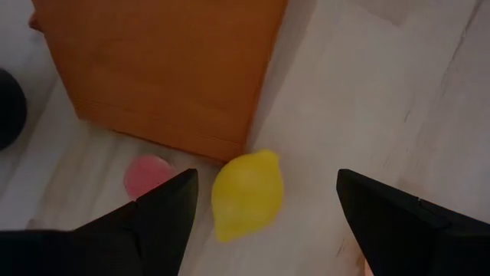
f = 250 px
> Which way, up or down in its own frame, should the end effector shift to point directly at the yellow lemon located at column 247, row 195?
Down.
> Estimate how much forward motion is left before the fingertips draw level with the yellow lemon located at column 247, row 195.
23 millimeters.
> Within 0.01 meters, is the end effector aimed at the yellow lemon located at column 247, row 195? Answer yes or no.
No.
